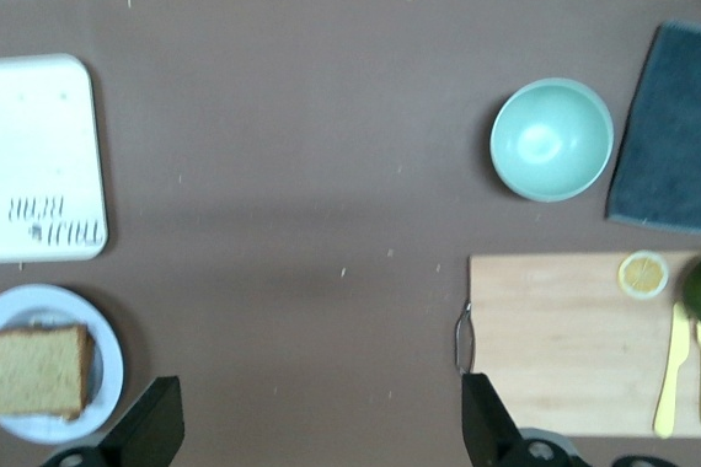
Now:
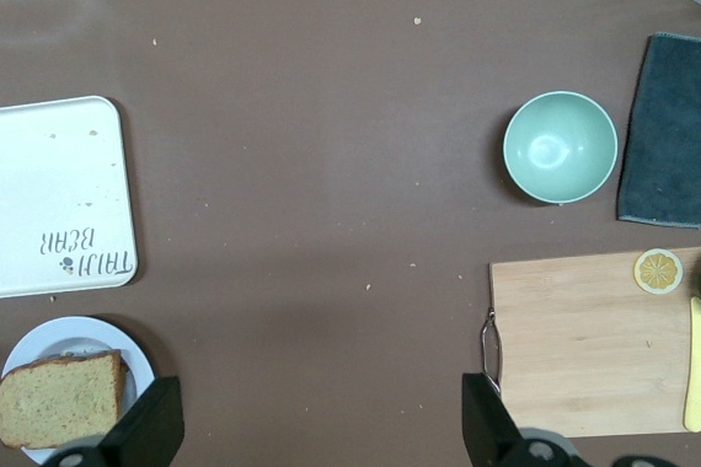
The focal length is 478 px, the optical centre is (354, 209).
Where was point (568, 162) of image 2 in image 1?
[559, 157]
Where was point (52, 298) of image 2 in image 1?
[20, 266]
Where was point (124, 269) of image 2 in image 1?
[94, 240]
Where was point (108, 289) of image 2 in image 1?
[78, 260]
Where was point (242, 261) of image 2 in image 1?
[215, 238]
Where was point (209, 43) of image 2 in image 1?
[188, 6]
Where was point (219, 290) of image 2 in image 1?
[190, 267]
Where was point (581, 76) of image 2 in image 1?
[581, 65]
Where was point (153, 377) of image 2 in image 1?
[120, 352]
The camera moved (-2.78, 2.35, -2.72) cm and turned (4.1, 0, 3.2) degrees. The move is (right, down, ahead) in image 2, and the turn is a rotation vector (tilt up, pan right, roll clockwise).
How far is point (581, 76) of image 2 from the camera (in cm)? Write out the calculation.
In image 1: (581, 65)
Lens distortion: small
Corrected for the turn = (581, 65) rotated by (-4.1, 0, -3.2) degrees = (569, 89)
Parallax in y = 89 − 76 = 13 px
Pixels from centre = 89 − 209 = -120 px
Depth = (focal length × move down − pixels from centre × move ahead) ÷ parallax = (478 × 2.35 − (-120) × (-2.72)) ÷ 13 = (1123.3 − 326.4) ÷ 13 = 796.9 ÷ 13 = 61.3 cm
